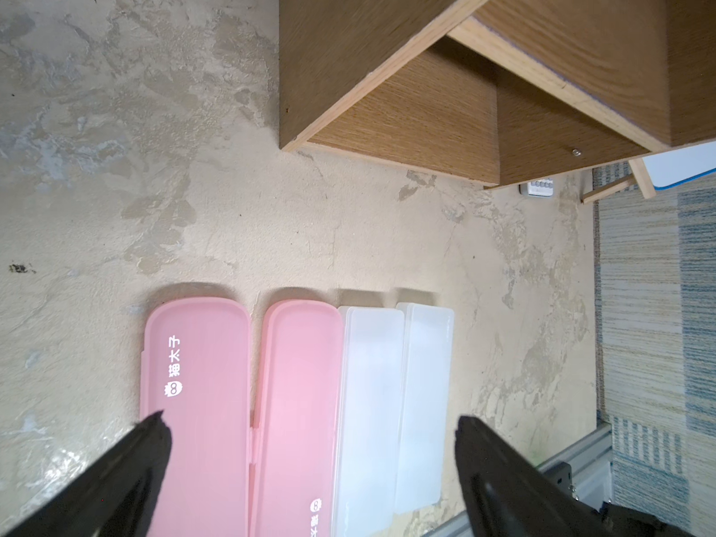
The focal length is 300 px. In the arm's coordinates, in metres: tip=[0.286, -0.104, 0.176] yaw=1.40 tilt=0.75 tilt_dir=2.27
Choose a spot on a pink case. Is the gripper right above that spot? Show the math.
Pink case: pixel (291, 479)
Going straight down, the gripper lands at: (215, 350)
Error right in the picture ≈ 0.064 m
Error up in the picture ≈ -0.106 m
Picture right, in the arm's axes = (cos(yaw), sin(yaw)) = (cos(1.40), sin(1.40)) = (0.170, 0.985)
Picture up, in the arm's axes = (-sin(yaw), cos(yaw)) = (-0.985, 0.170)
Move = error right × picture right + error up × picture up = 0.064 × (0.170, 0.985) + (-0.106) × (-0.985, 0.170) = (0.115, 0.045) m
Goal = tip + move = (0.286, -0.104) + (0.115, 0.045) = (0.401, -0.059) m
Length of the move = √(0.115² + 0.045²) = 0.123 m
Lined up (within 0.02 m)? 0.123 ≥ 0.02, so no
